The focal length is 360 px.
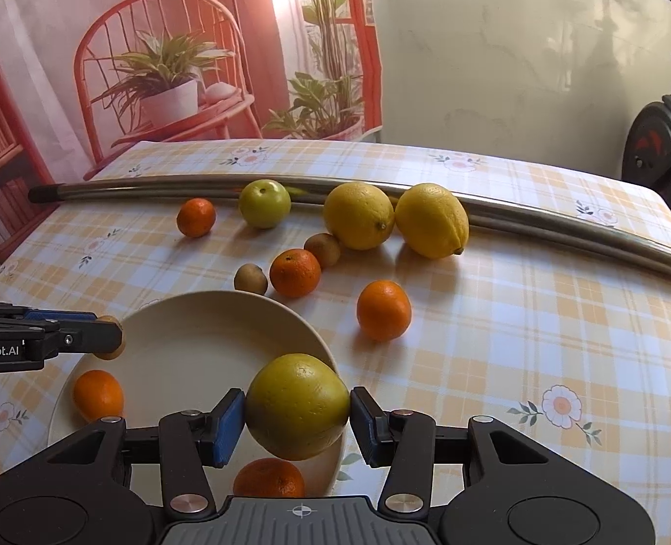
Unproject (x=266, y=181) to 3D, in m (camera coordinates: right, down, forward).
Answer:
(-0.063, -0.086, 0.331)

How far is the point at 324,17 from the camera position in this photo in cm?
86.7

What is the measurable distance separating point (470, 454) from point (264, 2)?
1001 mm

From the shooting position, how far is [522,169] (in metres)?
0.409

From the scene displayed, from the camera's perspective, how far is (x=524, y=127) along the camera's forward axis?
1195 millimetres

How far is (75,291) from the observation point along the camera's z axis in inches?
12.31

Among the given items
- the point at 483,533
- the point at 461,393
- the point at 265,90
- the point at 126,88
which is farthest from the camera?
the point at 265,90

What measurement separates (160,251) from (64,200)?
323 mm

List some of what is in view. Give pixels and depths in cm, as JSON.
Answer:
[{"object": "green apple", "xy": [264, 203], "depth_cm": 32.0}, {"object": "lone tangerine", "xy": [384, 309], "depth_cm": 22.8}, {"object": "yellow-green citrus", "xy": [297, 407], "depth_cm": 11.6}, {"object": "long metal pole", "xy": [535, 217], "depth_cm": 29.1}, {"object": "checked tabletop", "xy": [535, 340], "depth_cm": 22.9}]

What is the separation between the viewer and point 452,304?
0.260 m

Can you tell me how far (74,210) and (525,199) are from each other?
1.999 feet

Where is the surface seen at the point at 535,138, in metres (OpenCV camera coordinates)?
(0.784, -0.536, 1.205)

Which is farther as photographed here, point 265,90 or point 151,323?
point 265,90

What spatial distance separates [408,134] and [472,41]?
1.531 ft

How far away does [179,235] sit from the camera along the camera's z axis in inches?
14.09

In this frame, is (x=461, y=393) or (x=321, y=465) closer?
(x=321, y=465)

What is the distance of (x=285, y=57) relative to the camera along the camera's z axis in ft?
2.834

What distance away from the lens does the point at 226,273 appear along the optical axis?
30.6 centimetres
